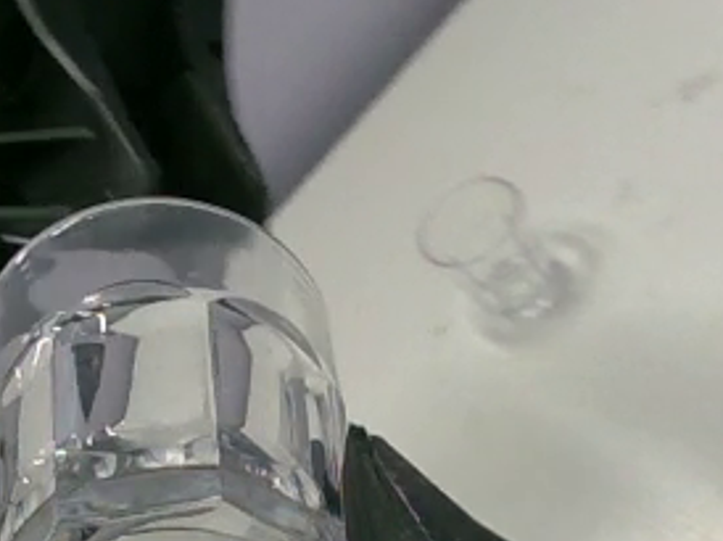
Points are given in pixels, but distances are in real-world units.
The straight-line distance between the spot at pixel 127,455 and the spot at pixel 199,299 is thirty-five millimetres.
Looking through the camera, the spot at pixel 127,455 is about one hundred eighteen millimetres away.
The photo places the spot at pixel 96,376 at a depth of one hundred thirty-two millimetres.
The spot at pixel 460,526 sits one hundred seven millimetres from the camera.
The range offset of the spot at pixel 288,22 beyond the spot at pixel 212,360 is seven hundred thirteen millimetres.
The estimated depth of the spot at pixel 199,299 from the camera is one hundred forty-nine millimetres.
The camera is separated from the spot at pixel 106,413 by one hundred twenty-six millimetres.
